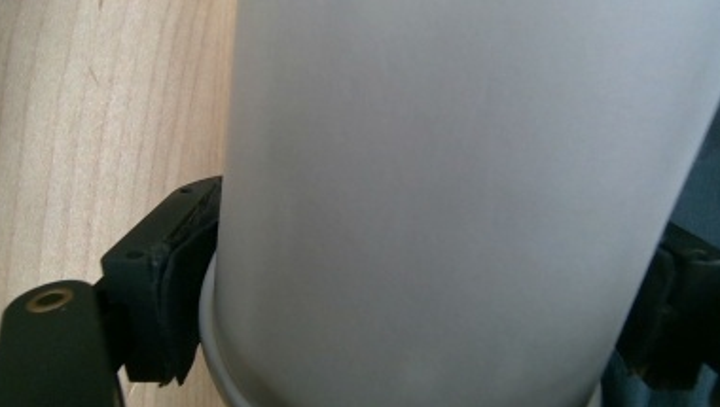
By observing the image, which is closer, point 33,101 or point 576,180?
point 576,180

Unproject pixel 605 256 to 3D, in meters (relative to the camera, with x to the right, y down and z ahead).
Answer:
(0.027, 0.006, 0.046)

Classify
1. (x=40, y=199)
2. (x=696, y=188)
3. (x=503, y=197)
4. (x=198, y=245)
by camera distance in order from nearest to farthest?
1. (x=503, y=197)
2. (x=198, y=245)
3. (x=40, y=199)
4. (x=696, y=188)

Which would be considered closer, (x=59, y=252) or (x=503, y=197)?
(x=503, y=197)

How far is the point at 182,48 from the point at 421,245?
0.428ft

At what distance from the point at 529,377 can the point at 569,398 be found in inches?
0.43

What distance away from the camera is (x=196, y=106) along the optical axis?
13.8cm

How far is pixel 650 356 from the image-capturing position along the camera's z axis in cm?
5.9

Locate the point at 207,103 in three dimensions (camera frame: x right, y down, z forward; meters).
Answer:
(-0.053, -0.035, 0.139)

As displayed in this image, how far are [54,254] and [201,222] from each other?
0.086 metres

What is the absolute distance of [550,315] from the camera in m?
0.046

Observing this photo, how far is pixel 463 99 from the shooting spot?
0.123 feet

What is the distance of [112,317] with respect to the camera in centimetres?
5.3

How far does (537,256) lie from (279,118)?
30 mm

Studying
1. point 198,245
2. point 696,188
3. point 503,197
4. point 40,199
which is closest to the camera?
point 503,197

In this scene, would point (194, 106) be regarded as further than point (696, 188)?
No

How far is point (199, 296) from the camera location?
64mm

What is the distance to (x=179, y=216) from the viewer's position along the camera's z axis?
0.066 meters

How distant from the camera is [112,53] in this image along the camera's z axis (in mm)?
131

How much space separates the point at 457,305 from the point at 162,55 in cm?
13.4

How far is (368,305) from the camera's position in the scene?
0.145 feet

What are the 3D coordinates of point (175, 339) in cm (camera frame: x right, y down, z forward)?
(-2.7, 2.0, 5.9)
